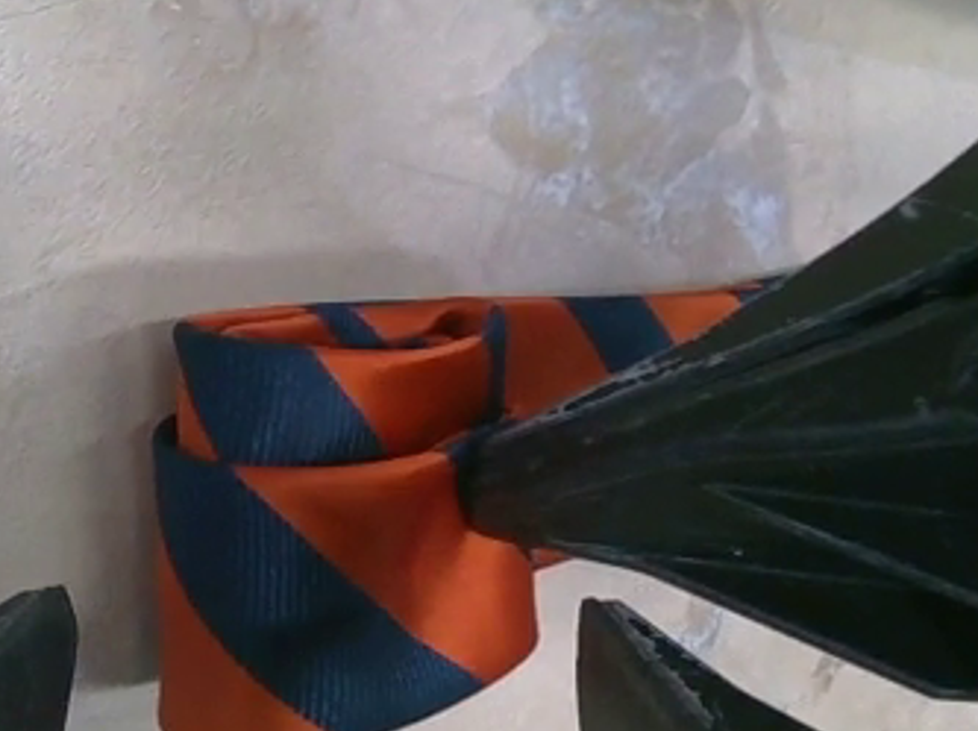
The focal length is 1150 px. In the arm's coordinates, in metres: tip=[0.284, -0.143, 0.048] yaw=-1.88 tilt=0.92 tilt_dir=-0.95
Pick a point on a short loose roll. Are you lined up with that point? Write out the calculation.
Short loose roll: at (321, 568)
Spot straight below the gripper: (275, 599)
Offset right in the picture ≈ 0.006 m
Offset up in the picture ≈ 0.003 m
Picture right, in the arm's axes = (cos(yaw), sin(yaw)) = (cos(-1.88), sin(-1.88)) = (-0.304, -0.953)
Picture up, in the arm's axes = (-sin(yaw), cos(yaw)) = (0.953, -0.304)
Move = offset right * picture right + offset up * picture up = 0.006 * (-0.304, -0.953) + 0.003 * (0.953, -0.304) = (0.001, -0.007) m
Goal = tip + move = (0.284, -0.143) + (0.001, -0.007) = (0.285, -0.150) m
Distance to move = sqrt(0.001^2 + (-0.007)^2) = 0.007 m
Lined up (within 0.02 m)? 0.007 < 0.02, so yes
